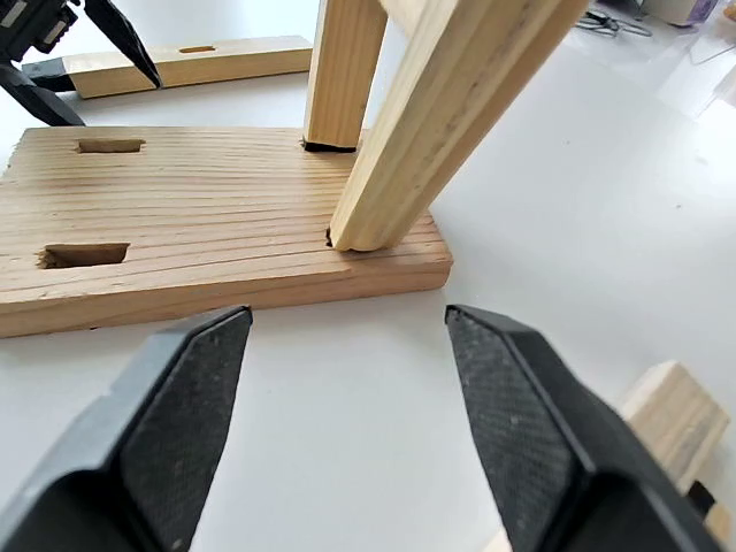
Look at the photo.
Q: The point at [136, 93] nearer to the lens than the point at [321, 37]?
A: Nope
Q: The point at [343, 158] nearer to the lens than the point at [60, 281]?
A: Nope
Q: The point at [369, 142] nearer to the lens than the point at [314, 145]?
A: Yep
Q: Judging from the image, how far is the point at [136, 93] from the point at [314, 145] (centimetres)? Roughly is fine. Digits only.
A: 17
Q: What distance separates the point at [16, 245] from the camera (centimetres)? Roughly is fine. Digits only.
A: 15
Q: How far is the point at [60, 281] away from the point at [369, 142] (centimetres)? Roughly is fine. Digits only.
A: 14
